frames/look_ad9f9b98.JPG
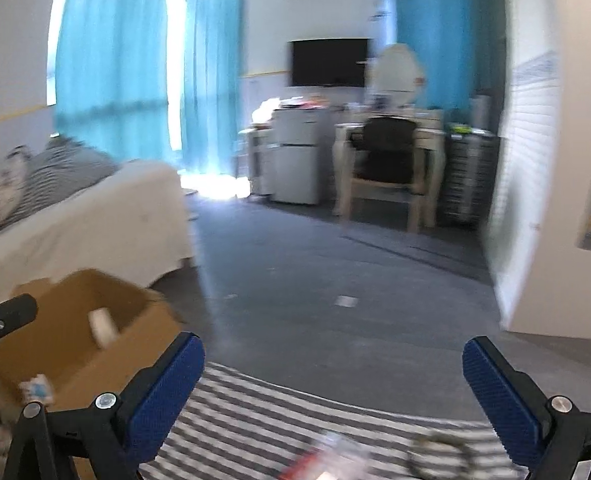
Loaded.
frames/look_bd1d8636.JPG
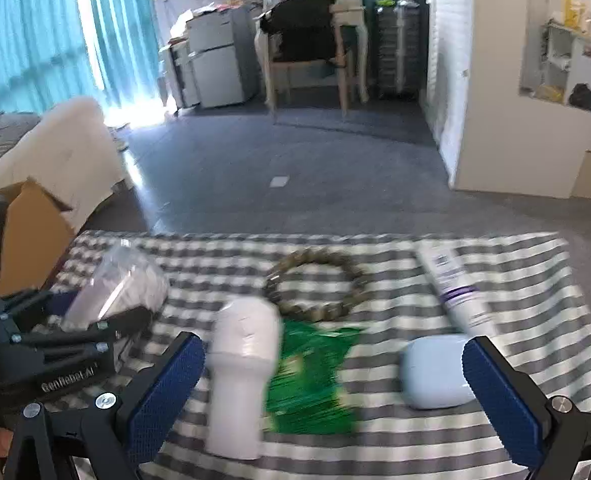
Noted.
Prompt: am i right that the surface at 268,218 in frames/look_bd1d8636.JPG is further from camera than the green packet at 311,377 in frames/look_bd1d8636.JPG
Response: Yep

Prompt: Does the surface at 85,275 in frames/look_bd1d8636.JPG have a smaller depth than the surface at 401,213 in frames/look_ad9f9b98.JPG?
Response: Yep

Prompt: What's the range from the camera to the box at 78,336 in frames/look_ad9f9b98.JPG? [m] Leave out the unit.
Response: 0.462

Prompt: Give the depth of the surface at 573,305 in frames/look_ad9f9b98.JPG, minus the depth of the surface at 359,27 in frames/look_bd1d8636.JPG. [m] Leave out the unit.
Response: -0.773

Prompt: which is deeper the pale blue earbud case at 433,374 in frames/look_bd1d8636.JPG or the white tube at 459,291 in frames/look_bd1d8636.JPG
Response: white tube

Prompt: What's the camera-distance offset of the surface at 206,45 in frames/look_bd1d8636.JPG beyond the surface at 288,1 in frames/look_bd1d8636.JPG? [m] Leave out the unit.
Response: 0.713

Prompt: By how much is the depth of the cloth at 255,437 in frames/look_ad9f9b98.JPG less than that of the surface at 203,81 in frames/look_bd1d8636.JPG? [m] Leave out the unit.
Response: 1.886

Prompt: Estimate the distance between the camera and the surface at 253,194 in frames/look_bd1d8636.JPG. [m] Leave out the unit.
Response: 1.316

